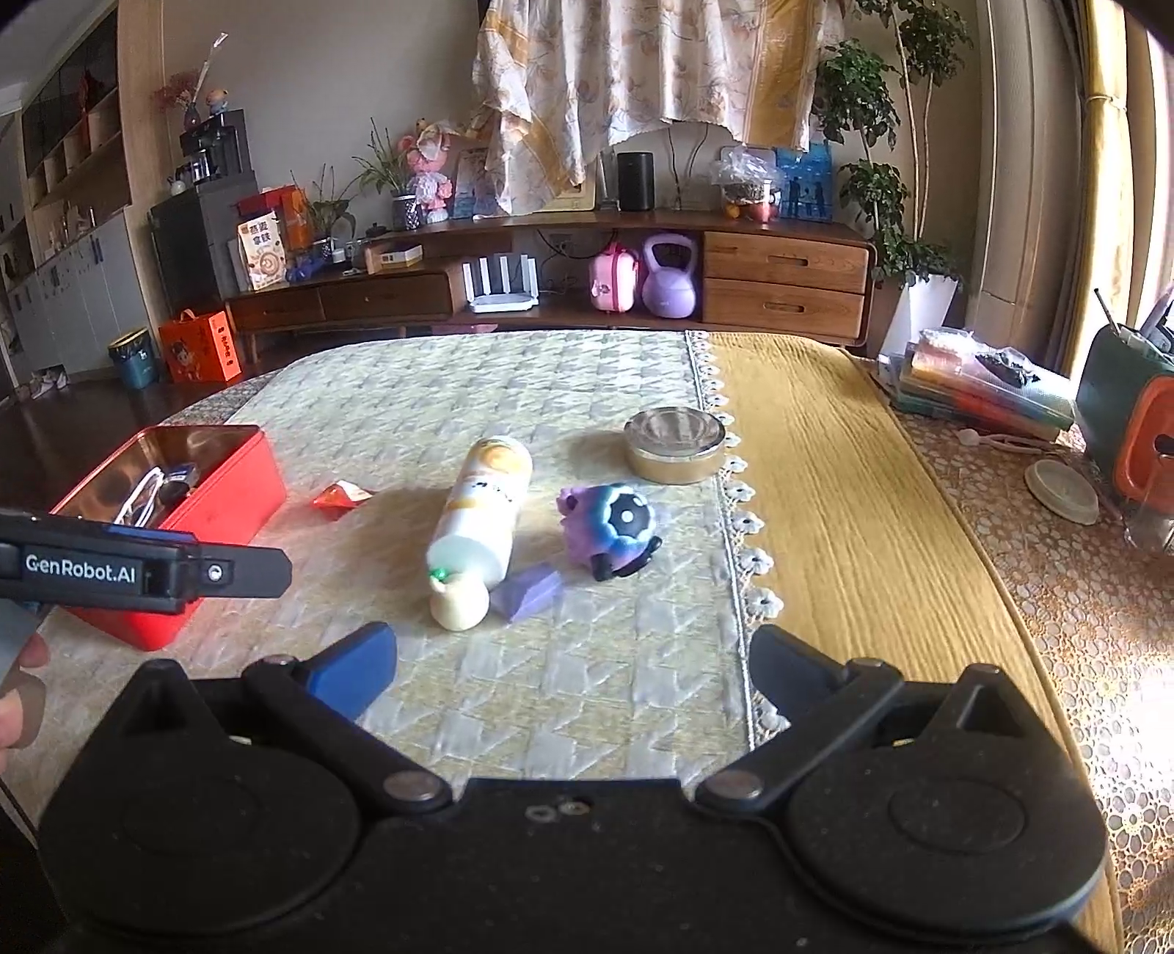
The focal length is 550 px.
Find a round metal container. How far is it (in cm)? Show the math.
Position in the image: (674, 445)
Opposite edges: (626, 445), (723, 445)
Apparent size = 723 - 626 = 97 px
Actual size ≈ 6.9 cm
Depth = focal length × actual size / apparent size = 550 × 6.9 / 97 = 39.1 cm
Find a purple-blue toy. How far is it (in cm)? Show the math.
Position in the image: (609, 525)
Opposite edges: (601, 486), (620, 576)
Apparent size = √((620 - 601)² + (576 - 486)²) = 92 px
Actual size ≈ 5.1 cm
Depth = focal length × actual size / apparent size = 550 × 5.1 / 92 = 30.5 cm
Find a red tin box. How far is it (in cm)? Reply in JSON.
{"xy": [238, 492], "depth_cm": 34.1}
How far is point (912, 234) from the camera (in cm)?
132.8
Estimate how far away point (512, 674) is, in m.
0.259
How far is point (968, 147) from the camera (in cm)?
110.0
